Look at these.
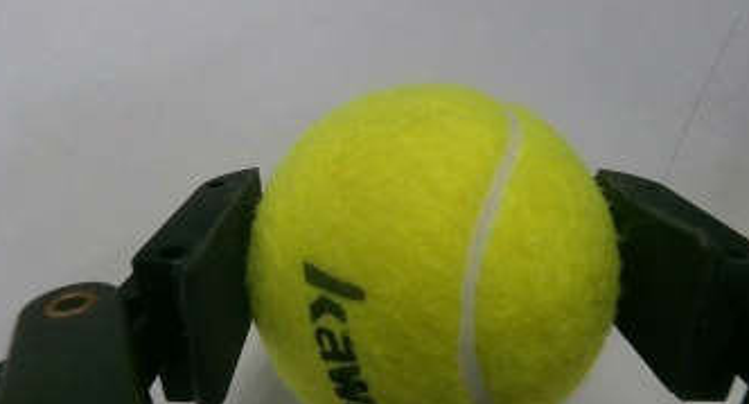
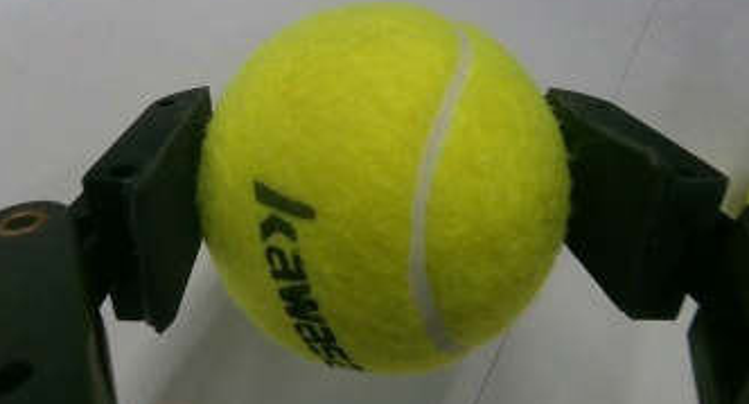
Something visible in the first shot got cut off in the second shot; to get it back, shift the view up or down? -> up
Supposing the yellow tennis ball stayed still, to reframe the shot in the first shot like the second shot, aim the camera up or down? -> down
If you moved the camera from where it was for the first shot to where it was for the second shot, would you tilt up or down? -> down
